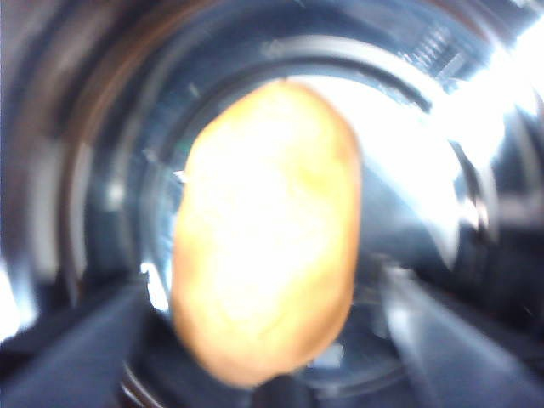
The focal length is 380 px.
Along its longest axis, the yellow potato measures 86 mm.
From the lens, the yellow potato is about 96 mm away.
